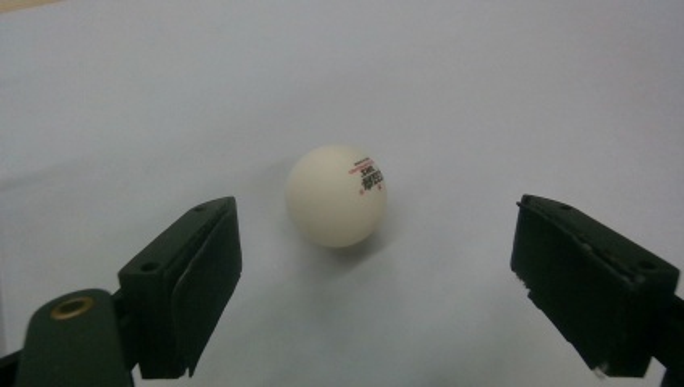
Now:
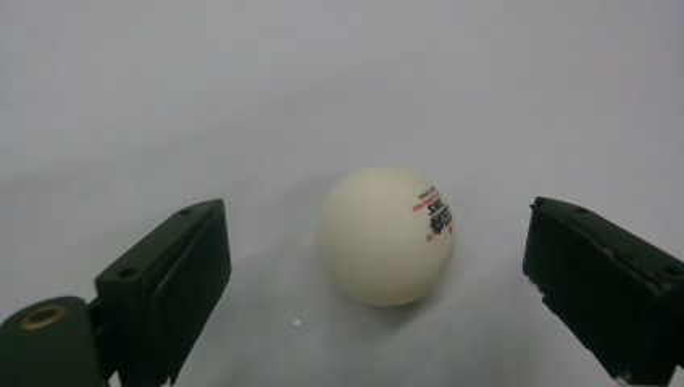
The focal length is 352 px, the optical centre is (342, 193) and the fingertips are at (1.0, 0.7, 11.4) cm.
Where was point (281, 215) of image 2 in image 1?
[261, 191]
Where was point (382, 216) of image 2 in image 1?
[328, 179]
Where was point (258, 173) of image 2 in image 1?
[243, 161]
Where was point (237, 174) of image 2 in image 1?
[226, 164]
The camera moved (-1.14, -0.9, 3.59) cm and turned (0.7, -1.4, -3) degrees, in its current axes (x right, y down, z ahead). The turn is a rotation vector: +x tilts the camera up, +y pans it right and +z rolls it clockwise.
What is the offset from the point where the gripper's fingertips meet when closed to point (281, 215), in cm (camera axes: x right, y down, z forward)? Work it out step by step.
Same point in image 1: (261, 191)
Lens distortion: small
Without the rotation = (261, 191) rotated by (-0.7, 1.4, 3) degrees = (270, 191)
Parallax in y = 191 − 215 = -24 px
Pixels from centre = 191 − 193 = -2 px
Depth = (focal length × move down − pixels from centre × move ahead) ÷ parallax = (352 × (-0.9) − (-2) × 3.59) ÷ (-24) = (-316.8 − (-7.18)) ÷ (-24) = -309.62 ÷ (-24) = 12.9 cm
Right of the camera = (x − centre x) × depth ÷ focal length = (281 − 342) × 12.9 ÷ 352 = -2.2 cm
Down from the camera = (y − centre y) × depth ÷ focal length = (215 − 193) × 12.9 ÷ 352 = 0.8 cm
From the fingertips = (right, down, depth) − fingertips = (-2.2, 0.8, 12.9) − (1.0, 0.7, 11.4) = (-3.2, 0.1, 1.5) cm
Would the fingertips close on that exact spot? maybe
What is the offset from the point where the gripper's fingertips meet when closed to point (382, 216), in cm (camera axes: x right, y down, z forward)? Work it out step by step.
Same point in image 1: (328, 179)
Lens distortion: small
Without the rotation = (328, 179) rotated by (-0.7, 1.4, 3) degrees = (337, 183)
Parallax in x = 337 − 382 = -45 px
Pixels from centre = 337 − 342 = -5 px
Depth = (focal length × move right − pixels from centre × move ahead) ÷ parallax = (352 × (-1.14) − (-5) × 3.59) ÷ (-45) = (-401.28 − (-17.95)) ÷ (-45) = -383.33 ÷ (-45) = 8.5 cm
Right of the camera = (x − centre x) × depth ÷ focal length = (382 − 342) × 8.5 ÷ 352 = 1.0 cm
Down from the camera = (y − centre y) × depth ÷ focal length = (216 − 193) × 8.5 ÷ 352 = 0.6 cm
From the fingertips = (right, down, depth) − fingertips = (1.0, 0.6, 8.5) − (1.0, 0.7, 11.4) = (0.0, -0.1, -2.9) cm
Would the fingertips close on that exact spot? maybe
